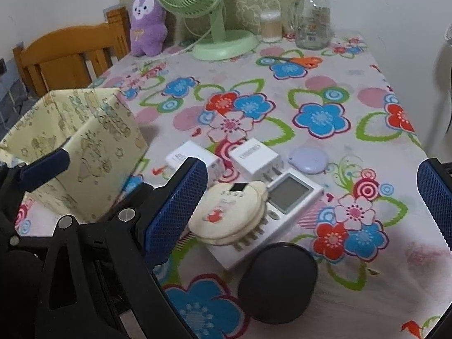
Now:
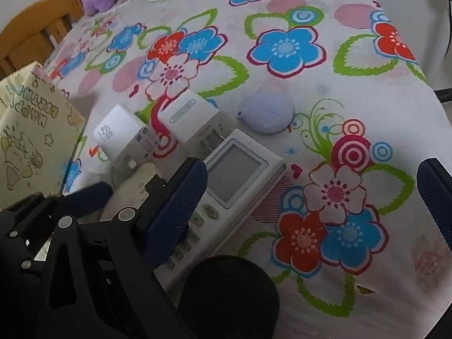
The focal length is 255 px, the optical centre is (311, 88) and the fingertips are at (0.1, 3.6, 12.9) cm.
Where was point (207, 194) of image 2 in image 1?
[270, 204]
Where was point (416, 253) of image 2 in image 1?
[408, 251]
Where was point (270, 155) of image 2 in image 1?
[315, 185]
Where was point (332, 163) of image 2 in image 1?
[353, 194]
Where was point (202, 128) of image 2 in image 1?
[265, 165]
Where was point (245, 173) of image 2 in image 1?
[297, 194]
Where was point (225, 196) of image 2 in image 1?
[283, 207]
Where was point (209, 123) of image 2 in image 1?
[271, 162]
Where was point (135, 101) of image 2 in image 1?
[199, 140]
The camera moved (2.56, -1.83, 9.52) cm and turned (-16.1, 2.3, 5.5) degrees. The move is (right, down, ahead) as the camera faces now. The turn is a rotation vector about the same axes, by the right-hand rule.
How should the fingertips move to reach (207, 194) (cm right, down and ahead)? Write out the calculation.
In image 1: (270, 204)
Lens distortion: too large to triangulate
Depth: about 13.7 cm
Right of the camera: about -6.4 cm
Down from the camera: about 6.5 cm
From the fingertips = (right, down, depth) - fingertips = (-6.4, 6.5, 13.7) - (0.1, 3.6, 12.9) = (-6.5, 2.9, 0.8) cm
Is that point where the fingertips would close? no
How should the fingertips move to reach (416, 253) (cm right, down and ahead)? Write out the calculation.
In image 1: (408, 251)
Lens distortion: significant, but it mostly cancels in the depth
Without the rotation = (408, 251) rotated by (16.1, -2.3, -5.5) degrees = (396, 154)
Shift in y = 154 - 253 = -99 px
Pixels from centre = 154 - 88 = 66 px
Depth = (focal length * move down - pixels from centre * move ahead) / shift = (255 * (-1.83) - 66 * 9.52) / (-99) = (-466.65 - 628.32) / (-99) = -1094.97 / (-99) = 11.1 cm
Right of the camera: about 5.8 cm
Down from the camera: about 9.2 cm
From the fingertips = (right, down, depth) - fingertips = (5.8, 9.2, 11.1) - (0.1, 3.6, 12.9) = (5.7, 5.6, -1.8) cm
Is that point where the fingertips would close? no
